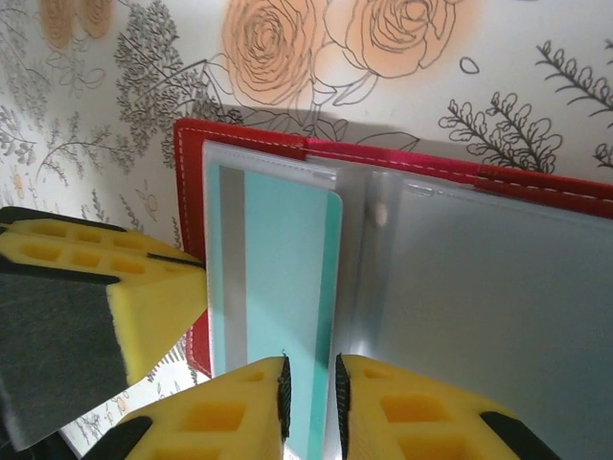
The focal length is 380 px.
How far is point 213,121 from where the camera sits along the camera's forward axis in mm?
131

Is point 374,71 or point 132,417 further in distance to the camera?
point 374,71

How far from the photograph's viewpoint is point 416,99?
0.087 m

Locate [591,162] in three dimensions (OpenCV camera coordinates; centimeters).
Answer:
(5.3, -1.3, 7.0)

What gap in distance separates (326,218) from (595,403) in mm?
65

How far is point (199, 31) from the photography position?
12.6 cm

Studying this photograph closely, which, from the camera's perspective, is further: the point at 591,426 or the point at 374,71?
the point at 374,71

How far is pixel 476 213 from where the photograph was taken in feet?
0.248

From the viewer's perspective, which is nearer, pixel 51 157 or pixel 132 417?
pixel 132 417

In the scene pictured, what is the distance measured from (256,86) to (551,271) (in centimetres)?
9.3

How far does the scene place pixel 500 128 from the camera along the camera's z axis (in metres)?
0.078

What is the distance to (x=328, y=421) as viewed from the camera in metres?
0.107

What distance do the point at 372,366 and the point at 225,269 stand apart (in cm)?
6.0

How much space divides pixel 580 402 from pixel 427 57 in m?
0.077

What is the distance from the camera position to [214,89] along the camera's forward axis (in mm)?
127

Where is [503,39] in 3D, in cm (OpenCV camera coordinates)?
(3.9, -3.8, 7.5)

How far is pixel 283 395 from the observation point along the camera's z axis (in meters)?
0.077
